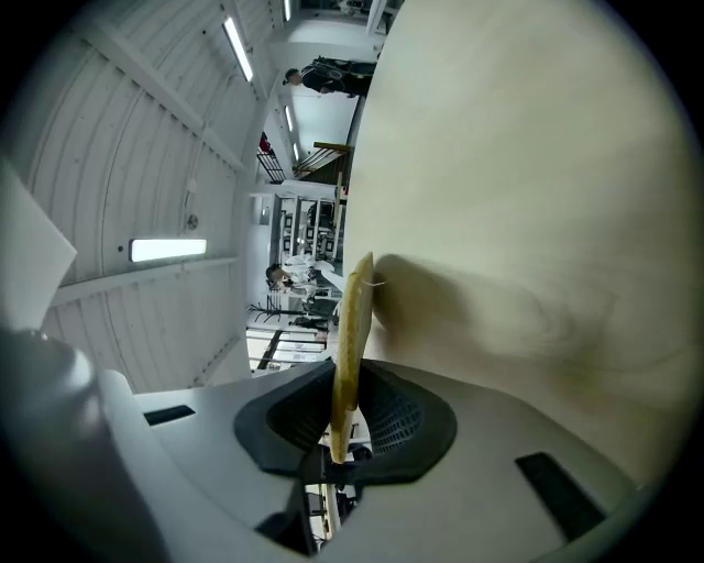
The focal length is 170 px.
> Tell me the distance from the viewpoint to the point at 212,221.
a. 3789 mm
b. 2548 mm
b. 2548 mm
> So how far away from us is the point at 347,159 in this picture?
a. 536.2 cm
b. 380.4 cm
a. 536.2 cm
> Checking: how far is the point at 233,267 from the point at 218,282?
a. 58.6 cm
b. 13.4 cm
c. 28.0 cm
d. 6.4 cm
a. 58.6 cm
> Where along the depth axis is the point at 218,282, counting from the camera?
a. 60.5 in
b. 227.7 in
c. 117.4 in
c. 117.4 in
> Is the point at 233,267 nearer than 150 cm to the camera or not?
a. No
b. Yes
a. No
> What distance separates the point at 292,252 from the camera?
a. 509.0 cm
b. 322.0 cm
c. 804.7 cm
b. 322.0 cm
